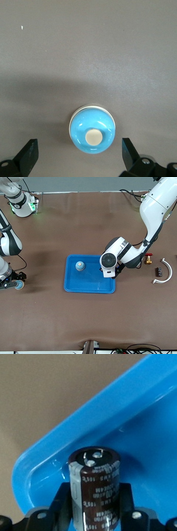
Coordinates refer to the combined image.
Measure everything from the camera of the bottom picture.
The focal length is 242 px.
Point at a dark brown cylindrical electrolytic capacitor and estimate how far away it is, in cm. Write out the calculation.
Location: (93, 492)
Edge pixels: (71, 492), (118, 492)
Size in pixels = 118 − 71 = 47 px
Actual size ≈ 2.7 cm
Distance from the camera = focal length × actual size ÷ size in pixels = 242 × 2.7 ÷ 47 = 13.9 cm
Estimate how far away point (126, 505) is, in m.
0.13
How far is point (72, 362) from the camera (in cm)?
15.7
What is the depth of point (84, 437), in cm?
13.6
